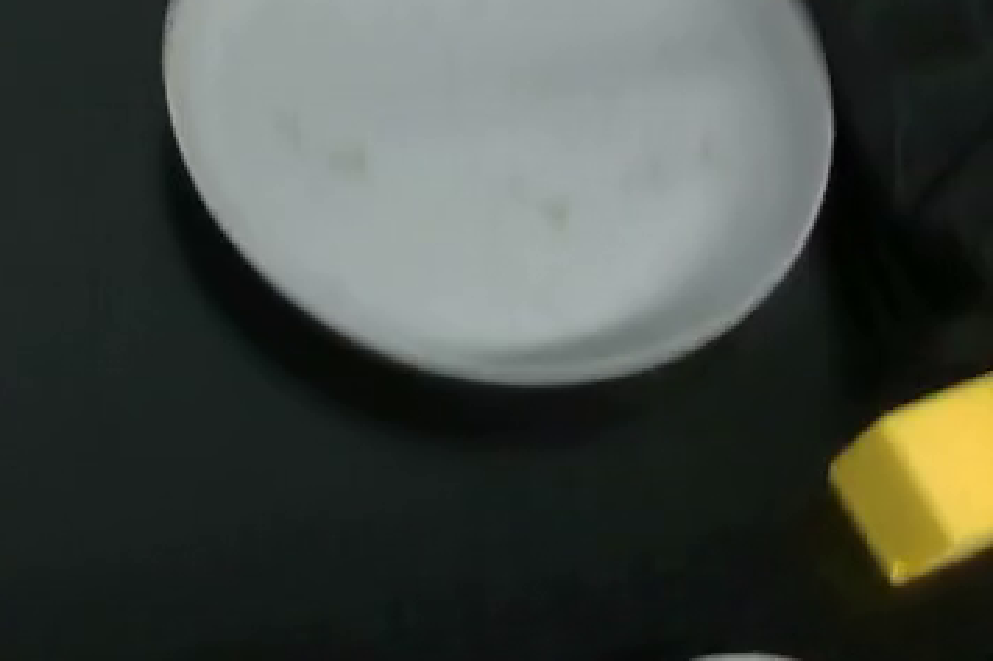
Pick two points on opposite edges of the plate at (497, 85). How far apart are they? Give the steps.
Physical size ≈ 19.6 cm
Edge pixels: (165, 97), (829, 97)
Apparent size = 829 - 165 = 664 px
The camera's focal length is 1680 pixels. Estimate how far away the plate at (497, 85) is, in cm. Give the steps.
Distance from the camera = focal length × physical size / apparent size = 1680 × 19.6 / 664 = 49.6 cm
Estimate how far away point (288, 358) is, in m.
0.454
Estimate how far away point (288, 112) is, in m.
0.490
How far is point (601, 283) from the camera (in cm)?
47.7
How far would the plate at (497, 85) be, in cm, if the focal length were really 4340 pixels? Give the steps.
Distance from the camera = focal length × physical size / apparent size = 4340 × 19.6 / 664 = 128.1 cm
